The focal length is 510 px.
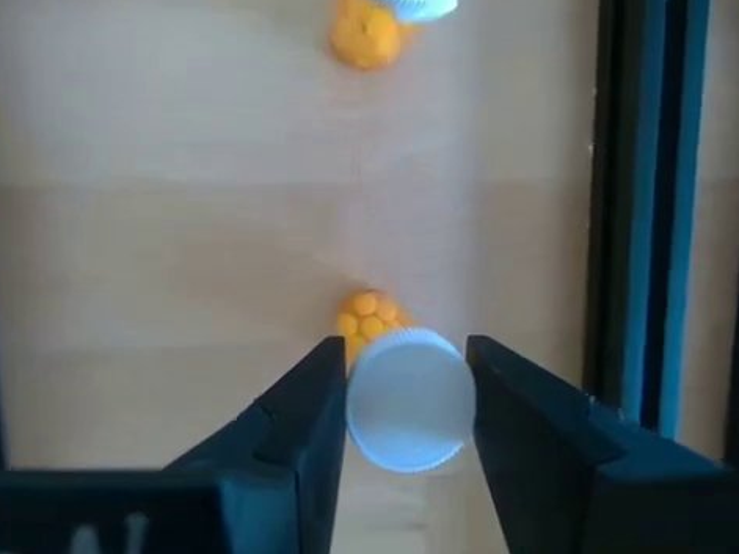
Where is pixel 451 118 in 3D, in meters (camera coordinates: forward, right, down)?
(0.154, 0.025, -0.048)

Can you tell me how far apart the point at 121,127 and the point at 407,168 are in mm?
83

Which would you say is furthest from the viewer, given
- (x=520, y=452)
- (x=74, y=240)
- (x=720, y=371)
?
(x=720, y=371)

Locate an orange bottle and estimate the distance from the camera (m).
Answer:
(404, 393), 0.094 m

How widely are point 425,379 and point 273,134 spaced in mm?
90

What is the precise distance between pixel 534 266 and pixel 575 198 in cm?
2.5

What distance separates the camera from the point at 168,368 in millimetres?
152

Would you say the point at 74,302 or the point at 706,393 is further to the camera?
the point at 706,393

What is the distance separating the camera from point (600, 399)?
0.534ft

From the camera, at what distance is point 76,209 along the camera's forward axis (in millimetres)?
142

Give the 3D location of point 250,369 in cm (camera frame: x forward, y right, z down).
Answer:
(15.6, -3.7, 2.9)

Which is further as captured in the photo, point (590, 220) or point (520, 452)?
point (590, 220)

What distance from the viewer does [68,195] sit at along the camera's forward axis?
0.464ft

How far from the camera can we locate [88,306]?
14.6 cm

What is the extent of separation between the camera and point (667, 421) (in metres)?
0.158

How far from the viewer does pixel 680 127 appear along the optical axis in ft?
0.476

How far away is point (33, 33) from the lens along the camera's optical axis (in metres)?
0.135

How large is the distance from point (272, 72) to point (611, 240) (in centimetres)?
11.4
